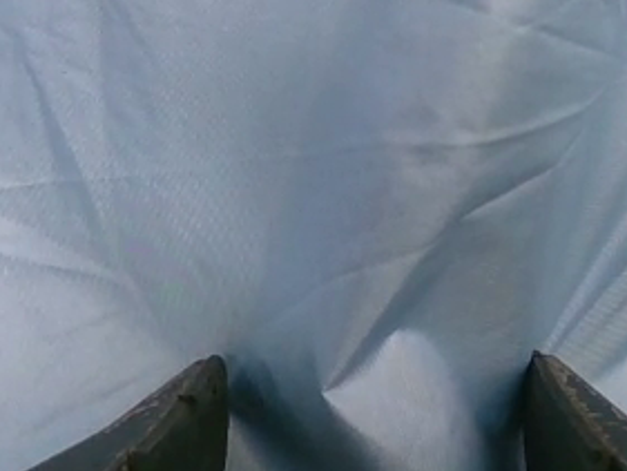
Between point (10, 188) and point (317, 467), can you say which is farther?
point (10, 188)

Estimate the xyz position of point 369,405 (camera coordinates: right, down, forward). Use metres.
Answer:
(0.010, 0.029, 0.149)

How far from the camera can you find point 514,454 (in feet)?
0.526

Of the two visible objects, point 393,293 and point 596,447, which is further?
point 393,293

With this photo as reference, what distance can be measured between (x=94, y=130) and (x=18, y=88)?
0.022 metres

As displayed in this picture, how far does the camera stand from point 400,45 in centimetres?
15.6

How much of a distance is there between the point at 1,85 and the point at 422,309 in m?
0.105

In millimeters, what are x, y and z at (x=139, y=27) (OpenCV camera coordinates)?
(-35, -42, 183)

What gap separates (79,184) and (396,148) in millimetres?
69

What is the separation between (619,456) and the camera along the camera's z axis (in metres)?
0.096

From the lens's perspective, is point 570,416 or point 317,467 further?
point 317,467

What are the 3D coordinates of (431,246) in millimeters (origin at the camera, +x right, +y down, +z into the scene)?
(21, 2, 151)

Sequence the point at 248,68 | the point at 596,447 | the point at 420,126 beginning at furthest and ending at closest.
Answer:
the point at 248,68
the point at 420,126
the point at 596,447

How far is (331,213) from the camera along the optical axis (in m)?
0.157

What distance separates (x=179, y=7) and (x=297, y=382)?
80mm

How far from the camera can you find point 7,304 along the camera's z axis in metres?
0.182

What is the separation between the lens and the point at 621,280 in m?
0.156

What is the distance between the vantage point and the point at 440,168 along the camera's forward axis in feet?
0.491

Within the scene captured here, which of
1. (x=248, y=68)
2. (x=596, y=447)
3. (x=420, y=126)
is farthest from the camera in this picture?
(x=248, y=68)

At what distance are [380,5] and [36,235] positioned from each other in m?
0.084

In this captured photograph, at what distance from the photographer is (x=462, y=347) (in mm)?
155

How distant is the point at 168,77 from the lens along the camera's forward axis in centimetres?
17.8
